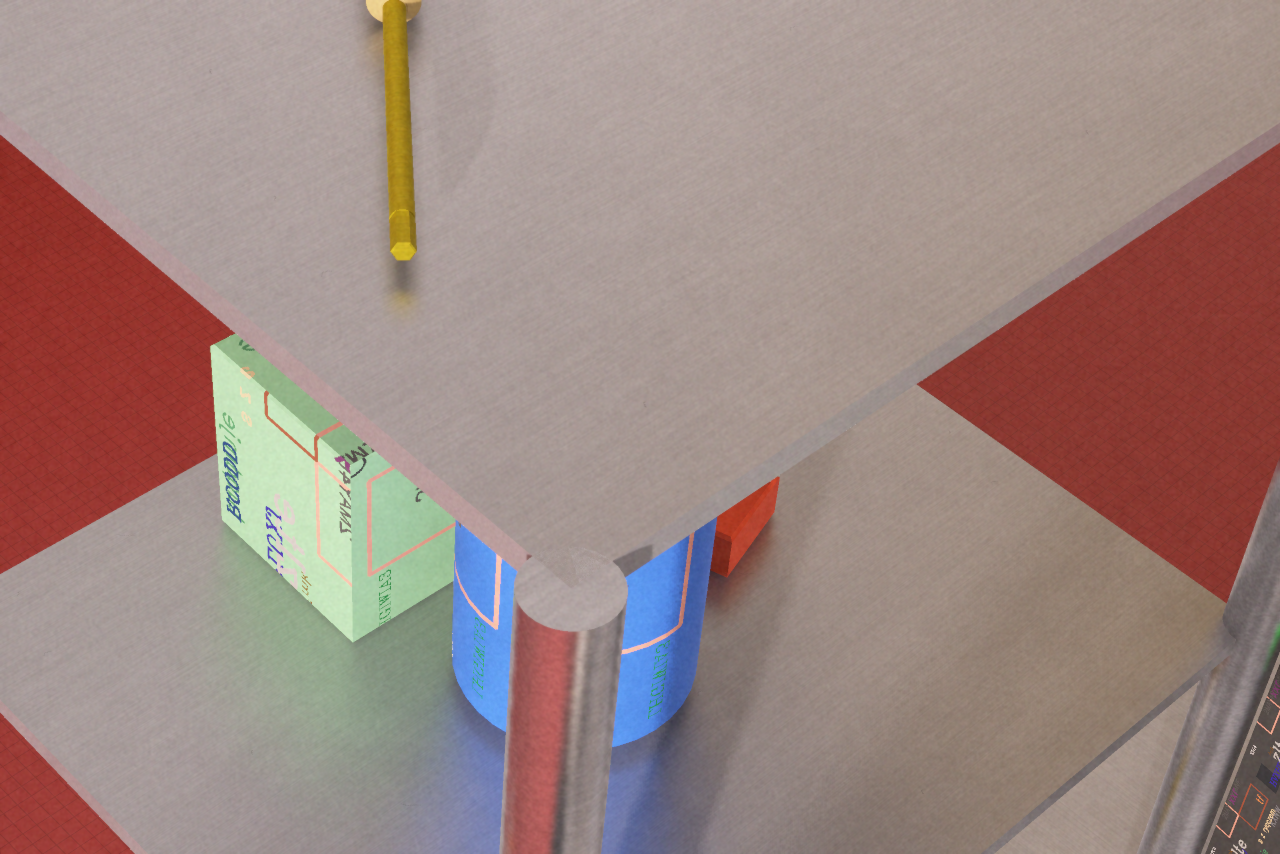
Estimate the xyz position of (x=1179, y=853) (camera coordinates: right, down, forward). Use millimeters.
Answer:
(179, 142, 808)

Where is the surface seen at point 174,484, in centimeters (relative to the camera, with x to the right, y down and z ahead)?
(-14.4, 1.8, 75.2)

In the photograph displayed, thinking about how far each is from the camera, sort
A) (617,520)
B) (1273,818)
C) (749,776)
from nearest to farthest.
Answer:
(617,520)
(749,776)
(1273,818)

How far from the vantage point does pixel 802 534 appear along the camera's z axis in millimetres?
756

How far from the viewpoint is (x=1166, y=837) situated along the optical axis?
805 millimetres

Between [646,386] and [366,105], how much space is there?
0.332 ft

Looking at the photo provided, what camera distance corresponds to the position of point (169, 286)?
8.233ft

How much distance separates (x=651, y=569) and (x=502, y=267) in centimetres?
17.3

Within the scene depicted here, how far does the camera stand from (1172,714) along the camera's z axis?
102.8 centimetres

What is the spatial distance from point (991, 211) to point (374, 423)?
0.142 meters

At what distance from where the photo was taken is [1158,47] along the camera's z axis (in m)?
0.551

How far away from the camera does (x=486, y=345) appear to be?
0.462 meters

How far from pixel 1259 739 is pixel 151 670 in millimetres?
390

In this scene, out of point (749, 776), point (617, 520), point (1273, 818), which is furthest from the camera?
point (1273, 818)

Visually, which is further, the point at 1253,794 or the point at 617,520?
the point at 1253,794

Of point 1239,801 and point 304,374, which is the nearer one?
point 304,374

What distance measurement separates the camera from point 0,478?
2.297 meters

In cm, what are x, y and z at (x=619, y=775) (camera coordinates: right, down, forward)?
(-0.6, 9.8, 68.3)

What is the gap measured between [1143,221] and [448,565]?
0.281 m

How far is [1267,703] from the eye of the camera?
0.839m

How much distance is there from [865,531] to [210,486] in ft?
0.669

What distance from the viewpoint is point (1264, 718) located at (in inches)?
33.21

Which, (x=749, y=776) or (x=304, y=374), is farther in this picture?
(x=749, y=776)
